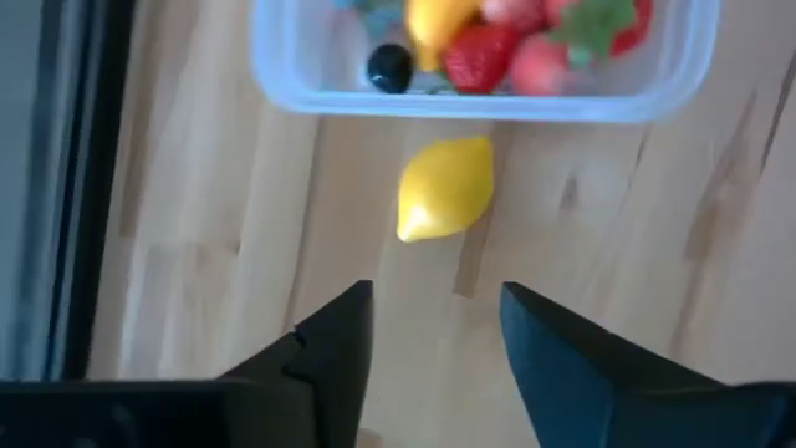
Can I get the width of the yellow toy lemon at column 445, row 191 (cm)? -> 4.9 cm
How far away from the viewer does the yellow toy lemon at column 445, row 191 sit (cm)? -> 19.7 cm
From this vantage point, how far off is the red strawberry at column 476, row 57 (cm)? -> 18.9 cm
